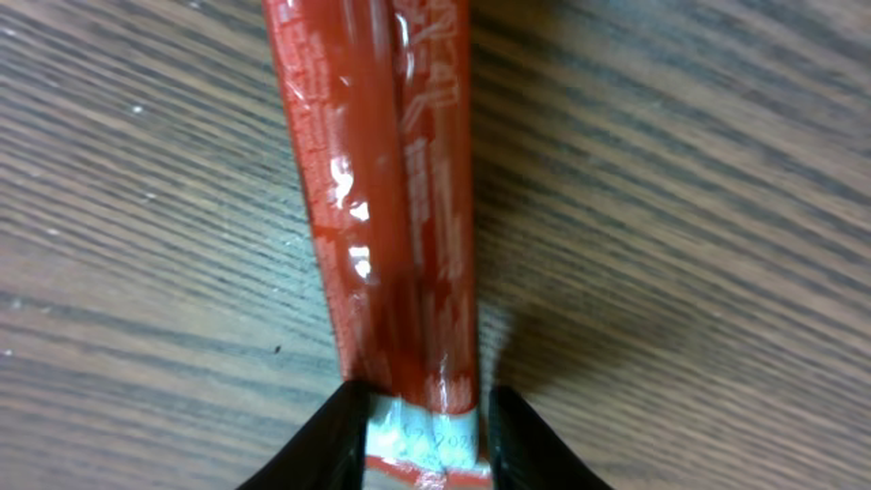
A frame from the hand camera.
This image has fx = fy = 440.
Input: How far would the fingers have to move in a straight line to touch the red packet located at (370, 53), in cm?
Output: 7.0
